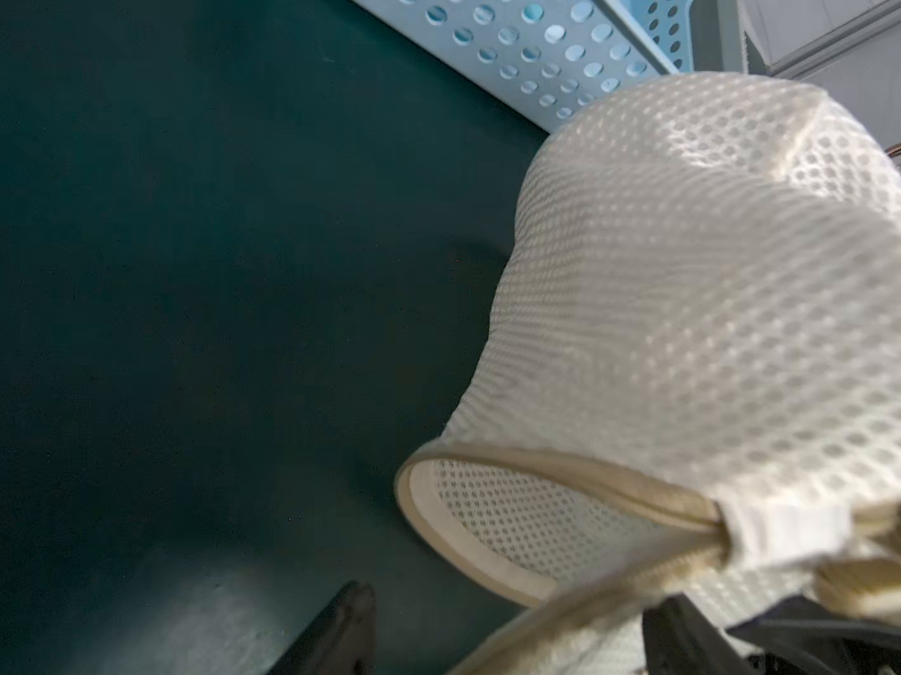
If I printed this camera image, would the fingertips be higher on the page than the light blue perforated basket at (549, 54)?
No.

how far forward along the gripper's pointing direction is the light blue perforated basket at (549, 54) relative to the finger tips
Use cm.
I'd say 18.4 centimeters.

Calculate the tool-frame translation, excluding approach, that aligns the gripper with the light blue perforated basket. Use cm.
Jog 1.9 centimeters right and 12.1 centimeters up.

